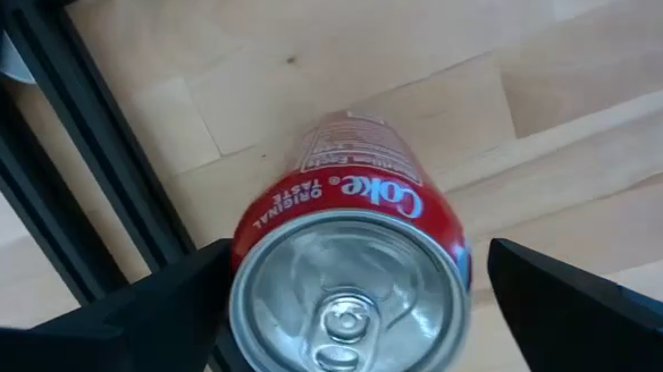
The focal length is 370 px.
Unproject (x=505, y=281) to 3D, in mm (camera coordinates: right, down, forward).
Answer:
(45, 25, 96)

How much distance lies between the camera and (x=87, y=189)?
0.208 m

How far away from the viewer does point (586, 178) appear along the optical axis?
19.6cm

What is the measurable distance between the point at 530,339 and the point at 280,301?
6.0cm

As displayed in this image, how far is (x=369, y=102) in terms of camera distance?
0.621 feet

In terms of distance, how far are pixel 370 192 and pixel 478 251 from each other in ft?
0.511

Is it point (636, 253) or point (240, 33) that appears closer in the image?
point (240, 33)

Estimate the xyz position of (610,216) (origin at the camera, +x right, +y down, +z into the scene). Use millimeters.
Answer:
(151, 16, 201)

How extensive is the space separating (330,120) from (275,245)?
10.6cm

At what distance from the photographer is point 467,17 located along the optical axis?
17.5 cm

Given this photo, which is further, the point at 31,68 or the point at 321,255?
the point at 31,68

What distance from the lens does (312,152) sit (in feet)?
0.369

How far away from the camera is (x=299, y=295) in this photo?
3.29 inches

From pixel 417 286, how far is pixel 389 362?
0.81 inches

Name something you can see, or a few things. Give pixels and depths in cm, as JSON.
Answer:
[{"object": "red Coke can", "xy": [347, 288], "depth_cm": 8.2}]

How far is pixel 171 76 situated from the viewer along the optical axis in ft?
0.626

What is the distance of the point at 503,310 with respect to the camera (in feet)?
0.321

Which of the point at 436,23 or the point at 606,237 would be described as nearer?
the point at 436,23
